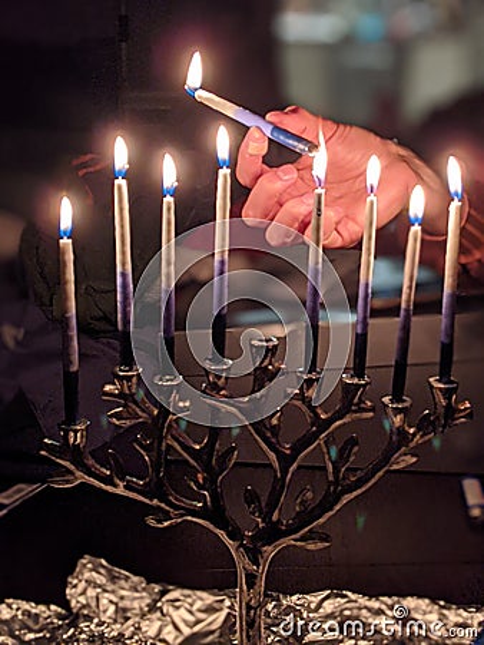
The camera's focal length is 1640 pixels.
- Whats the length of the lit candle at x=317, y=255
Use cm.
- 10.2 cm.
